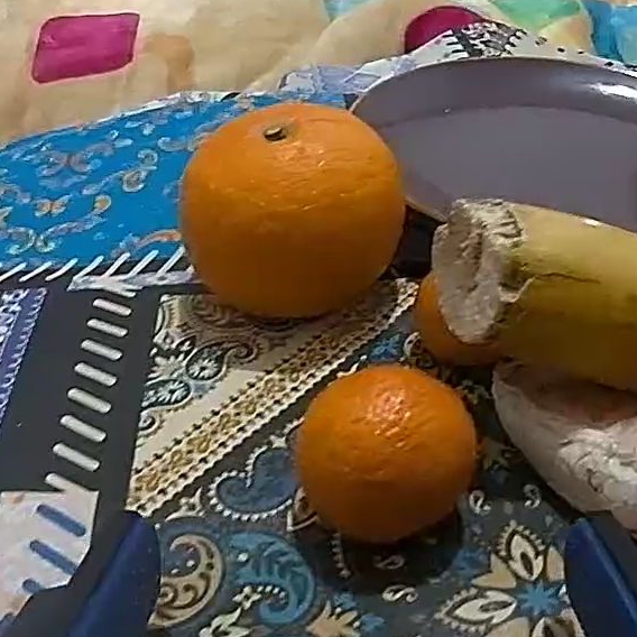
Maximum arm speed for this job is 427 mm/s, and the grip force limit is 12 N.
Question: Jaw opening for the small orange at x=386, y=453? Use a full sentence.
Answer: To grasp the small orange at x=386, y=453, the gripper must open about 3.6 centimetres.

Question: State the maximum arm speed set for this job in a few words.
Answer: 427 mm/s

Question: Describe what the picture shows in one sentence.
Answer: Oranges, a yellow-green object with a pale, rough end, a whitish rounded object and a grey dish sit on a patterned cloth, with two blue gripper jaws at the bottom edge.

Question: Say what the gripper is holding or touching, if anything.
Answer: The gripper isn't holding anything, and its jaws are open.

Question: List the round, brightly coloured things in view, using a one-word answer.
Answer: Oranges

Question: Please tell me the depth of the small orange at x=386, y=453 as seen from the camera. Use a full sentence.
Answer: The estimated depth of the small orange at x=386, y=453 from the camera is 12.7 centimetres.

